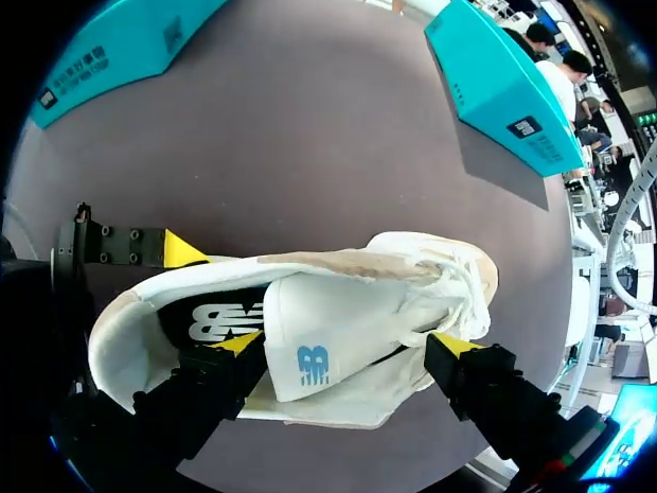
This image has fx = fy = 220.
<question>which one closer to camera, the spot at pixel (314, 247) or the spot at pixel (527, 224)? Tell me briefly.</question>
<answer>The spot at pixel (314, 247) is in front.</answer>
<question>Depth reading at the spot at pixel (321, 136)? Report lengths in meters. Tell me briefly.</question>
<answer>Approximately 0.193 metres.</answer>
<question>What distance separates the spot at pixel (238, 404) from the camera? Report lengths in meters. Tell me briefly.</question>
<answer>Around 0.075 metres.</answer>
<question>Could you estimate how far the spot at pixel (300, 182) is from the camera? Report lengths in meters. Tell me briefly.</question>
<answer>Maybe 0.184 metres.</answer>
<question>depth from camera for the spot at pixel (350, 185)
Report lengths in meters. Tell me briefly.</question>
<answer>About 0.196 metres.</answer>
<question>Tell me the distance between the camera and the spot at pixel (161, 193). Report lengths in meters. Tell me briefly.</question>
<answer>Close to 0.150 metres.</answer>
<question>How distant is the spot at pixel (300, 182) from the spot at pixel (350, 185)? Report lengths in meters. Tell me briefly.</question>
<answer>Around 0.045 metres.</answer>
